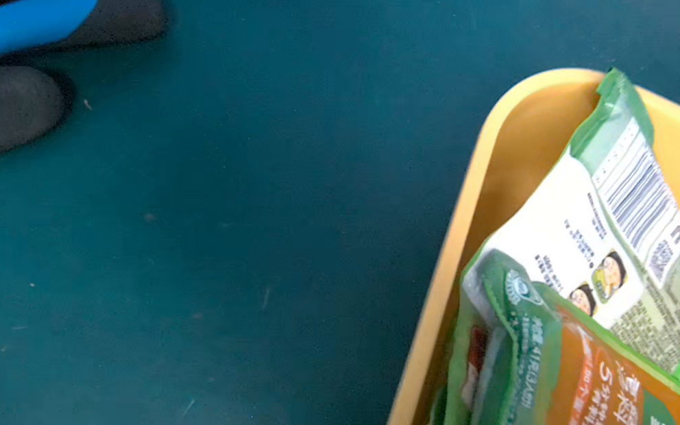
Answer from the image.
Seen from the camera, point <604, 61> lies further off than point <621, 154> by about 10.6 cm.
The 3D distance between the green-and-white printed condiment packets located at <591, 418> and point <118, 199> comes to 19.7 cm.
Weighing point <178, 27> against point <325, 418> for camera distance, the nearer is point <325, 418>.
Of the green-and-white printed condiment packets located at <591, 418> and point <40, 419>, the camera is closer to the green-and-white printed condiment packets located at <591, 418>.
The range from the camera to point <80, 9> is 21.6 cm.
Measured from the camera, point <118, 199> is 20.9 cm away.
